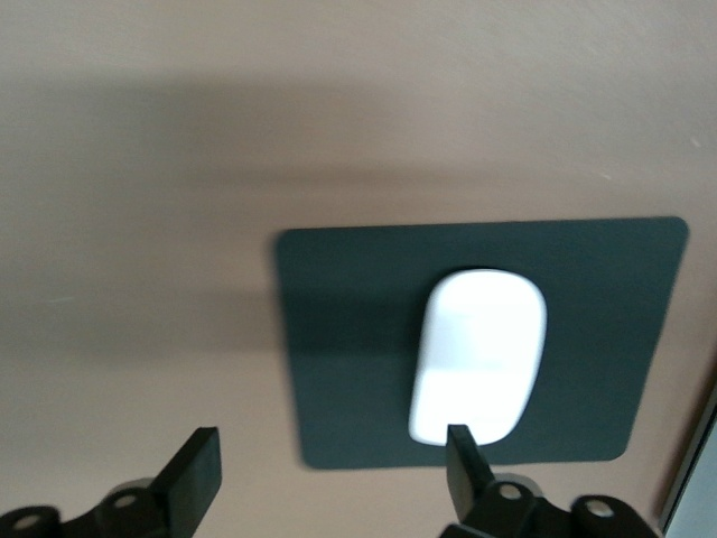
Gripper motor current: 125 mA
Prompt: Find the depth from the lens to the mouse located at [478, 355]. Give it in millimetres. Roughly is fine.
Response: I'd estimate 234 millimetres.

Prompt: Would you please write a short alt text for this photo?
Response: A white computer mouse rests on a dark mouse pad on a pale surface, with black gripper fingers in the foreground.

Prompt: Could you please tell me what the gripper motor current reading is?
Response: The gripper motor current is 125 mA.

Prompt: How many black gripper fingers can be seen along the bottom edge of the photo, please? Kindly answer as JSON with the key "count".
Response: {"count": 2}

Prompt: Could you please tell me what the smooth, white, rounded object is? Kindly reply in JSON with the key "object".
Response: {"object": "computer mouse"}

